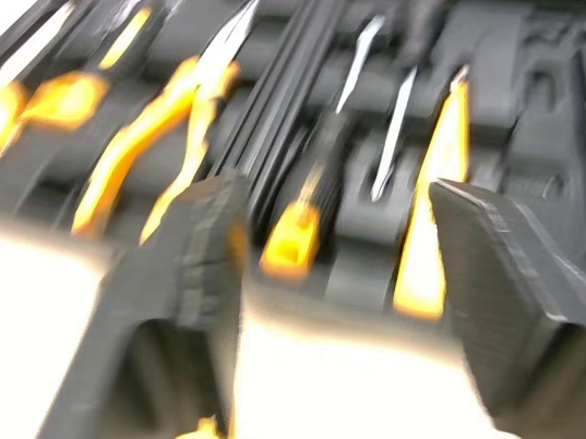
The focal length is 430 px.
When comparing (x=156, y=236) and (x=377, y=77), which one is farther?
(x=377, y=77)

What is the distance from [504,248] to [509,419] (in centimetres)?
3.0

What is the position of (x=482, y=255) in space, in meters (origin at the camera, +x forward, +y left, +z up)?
(0.071, -0.032, -0.006)

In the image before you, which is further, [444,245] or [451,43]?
[451,43]

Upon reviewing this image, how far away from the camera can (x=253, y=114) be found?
198 mm

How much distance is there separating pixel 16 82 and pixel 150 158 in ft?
0.37

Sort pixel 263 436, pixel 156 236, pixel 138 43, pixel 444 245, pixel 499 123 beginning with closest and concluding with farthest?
pixel 156 236 < pixel 444 245 < pixel 263 436 < pixel 499 123 < pixel 138 43

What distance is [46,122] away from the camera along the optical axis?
0.728 ft

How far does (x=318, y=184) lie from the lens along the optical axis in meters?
0.18

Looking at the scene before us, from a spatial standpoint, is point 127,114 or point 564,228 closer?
point 564,228

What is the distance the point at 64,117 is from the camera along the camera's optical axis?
8.71 inches

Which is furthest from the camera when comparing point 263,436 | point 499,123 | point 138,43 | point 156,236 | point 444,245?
point 138,43

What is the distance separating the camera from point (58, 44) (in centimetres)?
25.9

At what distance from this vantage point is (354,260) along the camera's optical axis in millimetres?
162

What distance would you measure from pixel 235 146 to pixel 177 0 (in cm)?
13.7

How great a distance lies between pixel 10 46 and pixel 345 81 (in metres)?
0.21

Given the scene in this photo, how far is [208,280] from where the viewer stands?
0.06 m

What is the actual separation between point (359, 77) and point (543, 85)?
89mm

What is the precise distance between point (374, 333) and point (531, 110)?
0.413 ft

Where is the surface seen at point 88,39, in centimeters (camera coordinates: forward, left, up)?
(25.8, 12.3, 10.8)

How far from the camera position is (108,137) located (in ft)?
0.69

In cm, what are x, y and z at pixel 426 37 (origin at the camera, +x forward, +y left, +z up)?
(21.3, -6.8, 9.3)

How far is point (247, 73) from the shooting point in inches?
8.62
